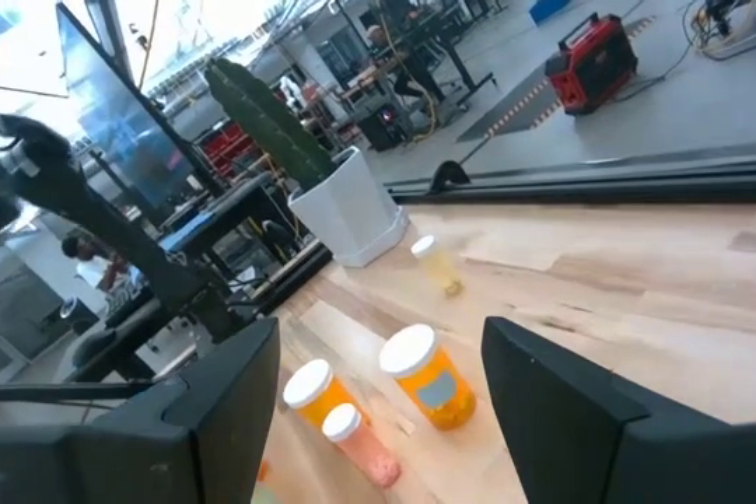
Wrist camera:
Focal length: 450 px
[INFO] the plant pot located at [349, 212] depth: 26 in
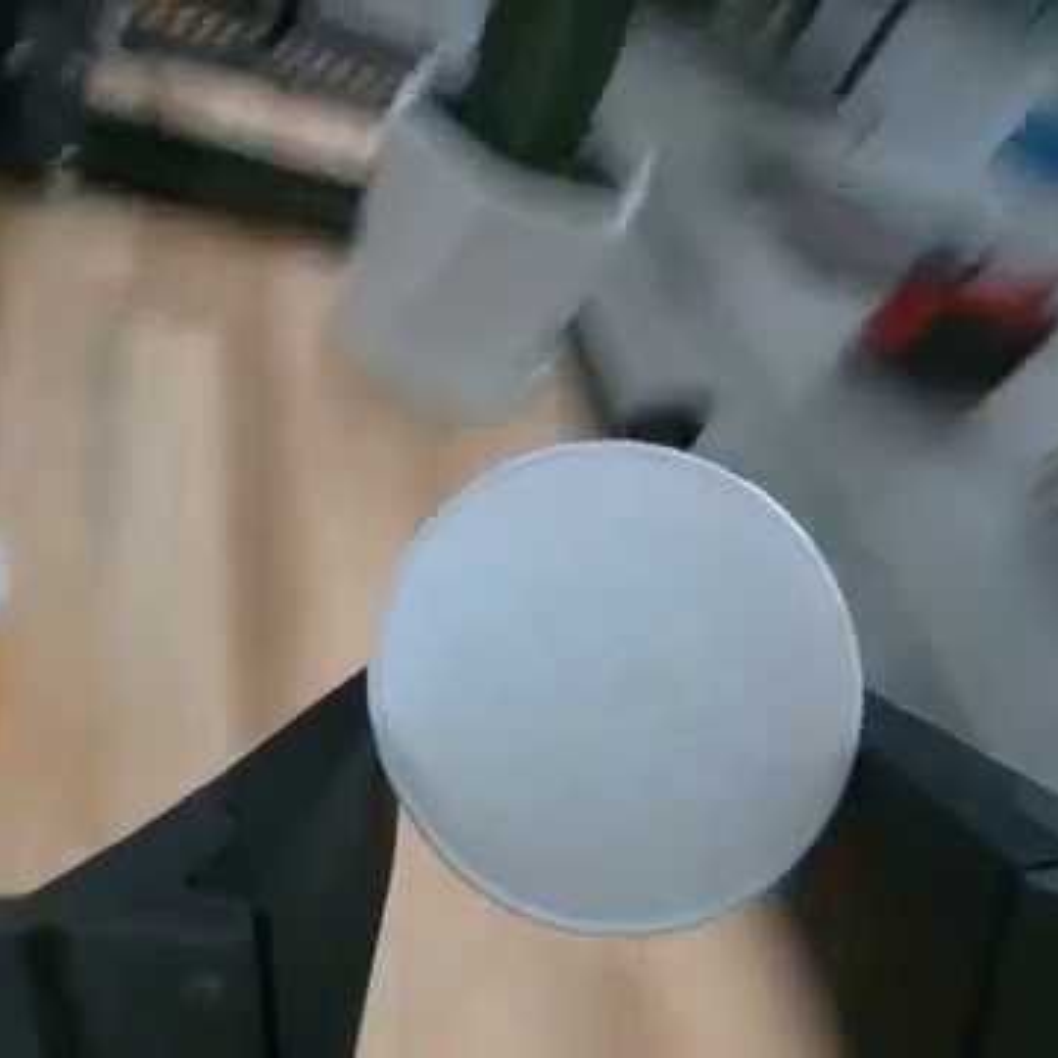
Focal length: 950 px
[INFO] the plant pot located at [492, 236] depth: 18 in
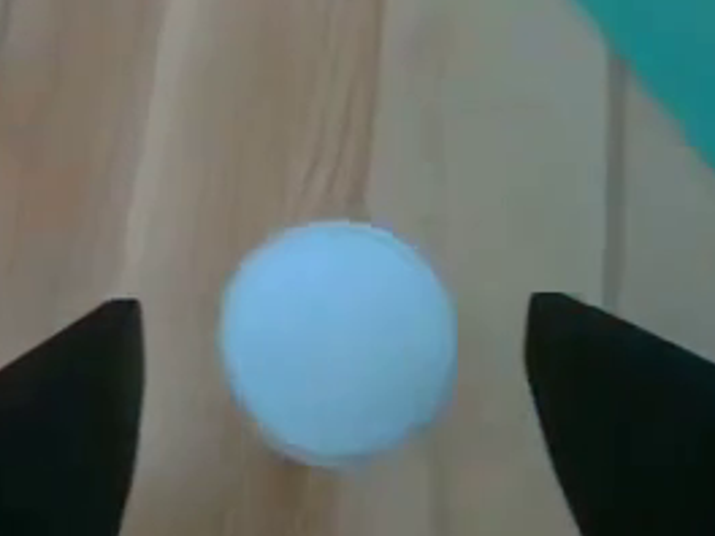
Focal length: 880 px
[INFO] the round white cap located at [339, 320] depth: 4 in
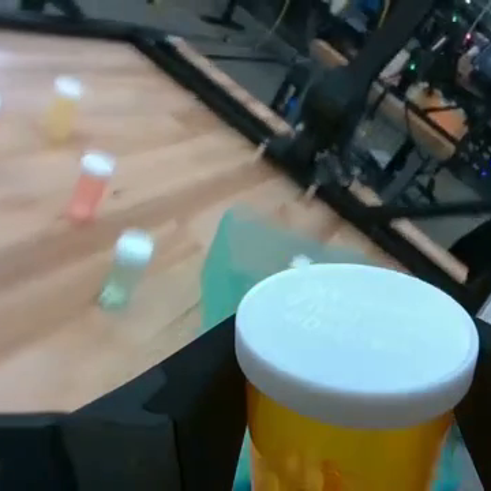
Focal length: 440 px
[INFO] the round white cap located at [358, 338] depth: 3 in
